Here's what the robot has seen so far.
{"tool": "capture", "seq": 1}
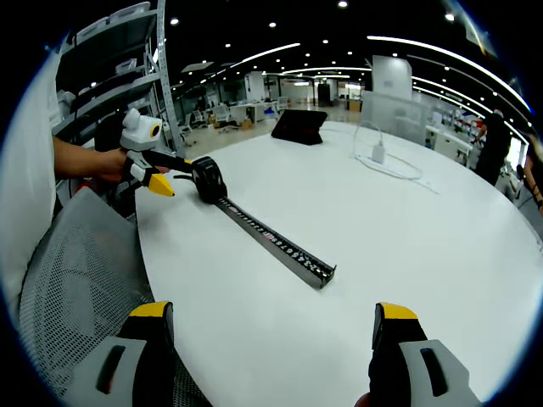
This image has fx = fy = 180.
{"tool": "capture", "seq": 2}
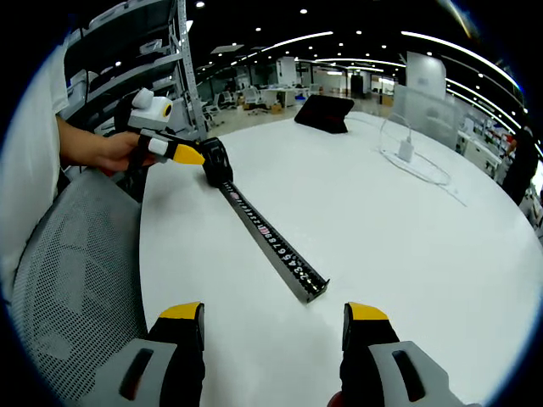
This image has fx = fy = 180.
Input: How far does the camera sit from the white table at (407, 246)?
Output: That's 7.2 inches.
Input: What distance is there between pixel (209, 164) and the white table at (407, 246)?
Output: Looks like 13.5 inches.
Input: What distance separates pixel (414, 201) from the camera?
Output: About 9.6 inches.
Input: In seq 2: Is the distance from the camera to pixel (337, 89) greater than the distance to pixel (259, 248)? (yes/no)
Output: yes
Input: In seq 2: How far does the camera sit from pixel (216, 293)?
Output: Its depth is about 6.6 inches.
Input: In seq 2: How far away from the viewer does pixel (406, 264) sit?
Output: 6.5 inches or so.
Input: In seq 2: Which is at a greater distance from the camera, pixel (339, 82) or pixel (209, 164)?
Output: I'd go with pixel (339, 82).
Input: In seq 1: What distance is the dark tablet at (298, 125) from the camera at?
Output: I'd say 24.8 inches.
